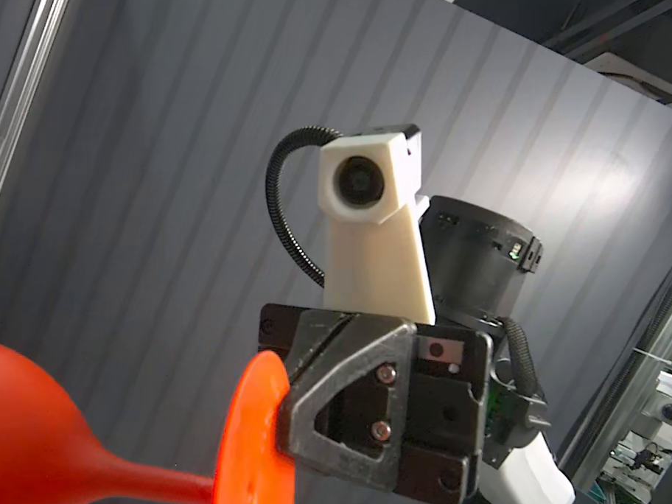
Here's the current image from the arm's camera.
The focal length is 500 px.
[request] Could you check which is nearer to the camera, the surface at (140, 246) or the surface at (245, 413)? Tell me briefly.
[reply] Should be the surface at (245, 413).
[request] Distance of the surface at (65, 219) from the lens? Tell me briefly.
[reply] Its depth is about 73.5 cm.
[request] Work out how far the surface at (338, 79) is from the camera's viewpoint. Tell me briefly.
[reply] I'd say 78.0 cm.
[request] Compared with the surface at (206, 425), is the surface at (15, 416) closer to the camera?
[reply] Yes.
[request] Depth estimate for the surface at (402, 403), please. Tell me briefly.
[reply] Approximately 22.1 cm.
